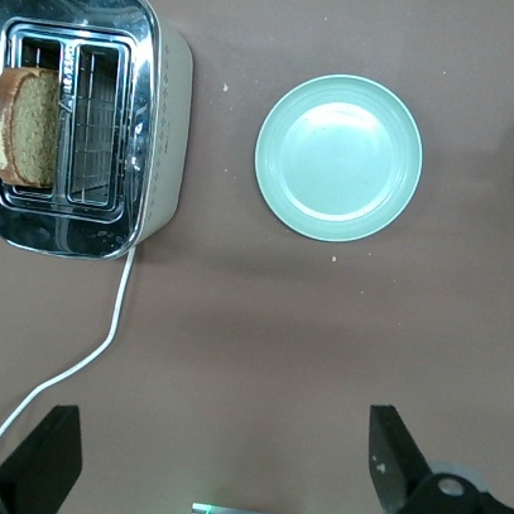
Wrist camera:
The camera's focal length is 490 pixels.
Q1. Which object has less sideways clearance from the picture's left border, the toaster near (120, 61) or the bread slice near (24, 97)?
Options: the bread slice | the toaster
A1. the bread slice

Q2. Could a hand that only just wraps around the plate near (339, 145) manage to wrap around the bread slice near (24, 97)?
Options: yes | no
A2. yes

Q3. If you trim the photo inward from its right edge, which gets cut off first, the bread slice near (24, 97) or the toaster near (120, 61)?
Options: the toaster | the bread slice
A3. the toaster

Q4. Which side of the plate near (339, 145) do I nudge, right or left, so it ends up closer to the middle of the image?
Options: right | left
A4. right

